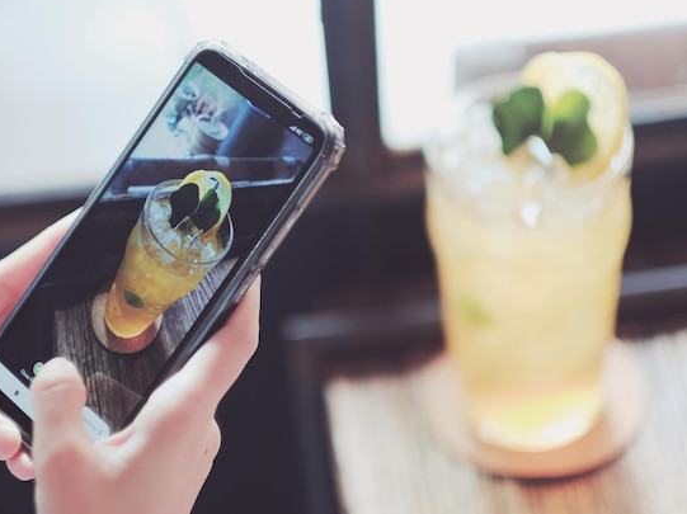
Along the camera's viewing axis, the iced drink at (528, 270) is 0.600 metres out.
For the point at (276, 273) versus the smartphone at (164, 240), the deeper object is the point at (276, 273).
The smartphone at (164, 240) lies at a distance from the wooden coaster at (551, 460) of about 0.197 metres.
From the viewpoint of this photo, the wooden coaster at (551, 460) is 0.640 metres away.
In this image, the depth of the point at (20, 369) is roughly 0.577 metres.
